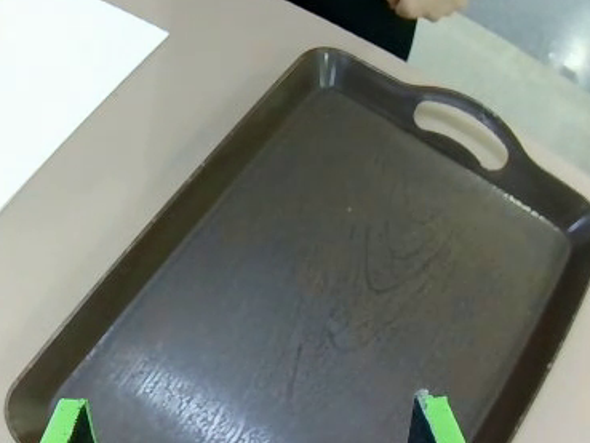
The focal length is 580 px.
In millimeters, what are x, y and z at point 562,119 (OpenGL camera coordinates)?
(837, 320, -1658)

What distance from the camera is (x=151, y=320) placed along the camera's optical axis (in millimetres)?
387

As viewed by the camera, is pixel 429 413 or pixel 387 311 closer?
pixel 429 413

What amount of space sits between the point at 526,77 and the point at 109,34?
1.554 m

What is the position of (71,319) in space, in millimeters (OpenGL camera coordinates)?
(-149, -65, -363)

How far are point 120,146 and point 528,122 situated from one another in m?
1.485

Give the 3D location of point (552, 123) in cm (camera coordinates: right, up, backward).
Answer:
(79.5, 30.1, -164.5)

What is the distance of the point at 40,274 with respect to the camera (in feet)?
1.307

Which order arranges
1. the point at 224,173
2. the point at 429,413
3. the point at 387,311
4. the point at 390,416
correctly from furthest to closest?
the point at 224,173
the point at 387,311
the point at 390,416
the point at 429,413

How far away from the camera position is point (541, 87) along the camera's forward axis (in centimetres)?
170.8

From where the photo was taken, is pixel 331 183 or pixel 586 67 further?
pixel 586 67

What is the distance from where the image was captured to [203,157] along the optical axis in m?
0.441

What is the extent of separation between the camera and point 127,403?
14.21 inches

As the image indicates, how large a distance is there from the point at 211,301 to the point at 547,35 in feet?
6.047

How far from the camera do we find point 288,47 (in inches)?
19.47

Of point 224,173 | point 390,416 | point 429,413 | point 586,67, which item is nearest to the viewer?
point 429,413

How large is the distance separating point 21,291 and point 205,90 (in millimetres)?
221

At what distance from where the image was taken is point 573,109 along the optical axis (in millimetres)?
1678

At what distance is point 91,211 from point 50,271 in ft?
0.182

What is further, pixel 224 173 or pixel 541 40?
pixel 541 40

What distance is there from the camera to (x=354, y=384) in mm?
374

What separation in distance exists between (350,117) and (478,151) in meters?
0.108

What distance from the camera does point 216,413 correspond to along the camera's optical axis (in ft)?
1.187
